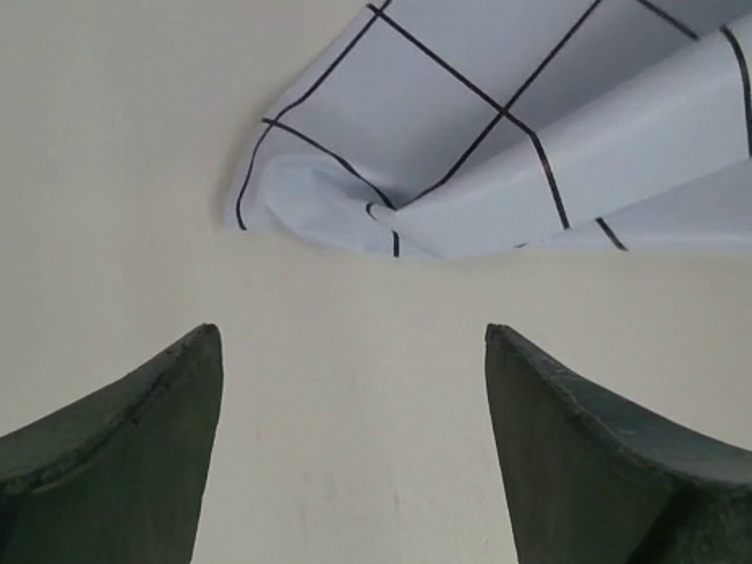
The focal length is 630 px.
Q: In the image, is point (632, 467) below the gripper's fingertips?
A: Yes
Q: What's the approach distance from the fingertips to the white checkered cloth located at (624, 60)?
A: ~17.9cm
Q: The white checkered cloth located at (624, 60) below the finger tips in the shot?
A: No
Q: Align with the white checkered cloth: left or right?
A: Right
